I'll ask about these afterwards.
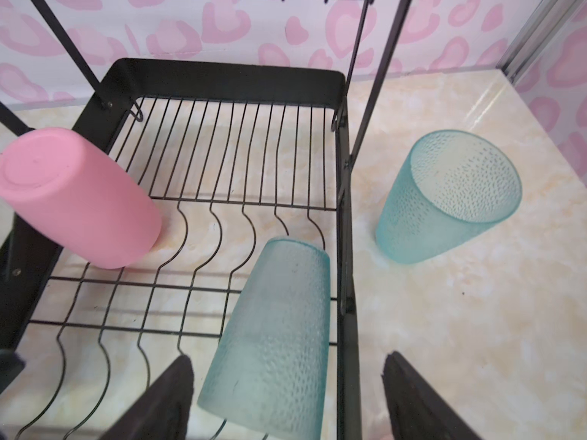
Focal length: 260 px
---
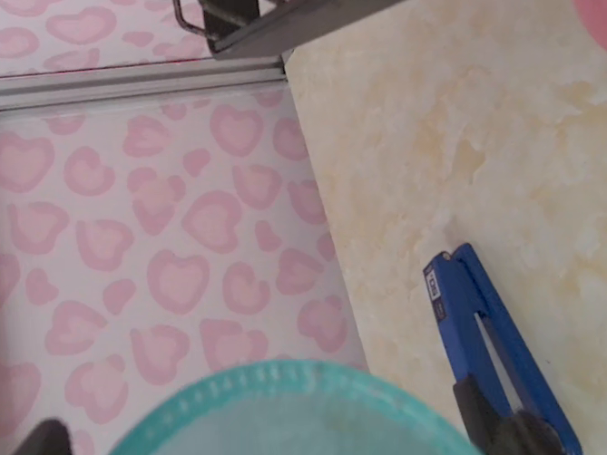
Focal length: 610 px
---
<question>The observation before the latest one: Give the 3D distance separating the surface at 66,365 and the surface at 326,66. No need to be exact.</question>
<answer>Around 48 cm</answer>
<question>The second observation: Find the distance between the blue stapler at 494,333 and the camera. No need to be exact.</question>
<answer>Around 46 cm</answer>
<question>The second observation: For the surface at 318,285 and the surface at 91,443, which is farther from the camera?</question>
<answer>The surface at 318,285</answer>
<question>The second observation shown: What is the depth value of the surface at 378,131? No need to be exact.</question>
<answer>Around 57 cm</answer>
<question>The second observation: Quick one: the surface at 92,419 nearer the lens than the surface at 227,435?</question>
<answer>No</answer>
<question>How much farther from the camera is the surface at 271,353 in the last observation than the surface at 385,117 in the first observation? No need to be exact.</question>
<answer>37 cm</answer>
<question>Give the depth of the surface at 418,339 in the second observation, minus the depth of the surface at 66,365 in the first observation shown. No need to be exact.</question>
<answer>36 cm</answer>
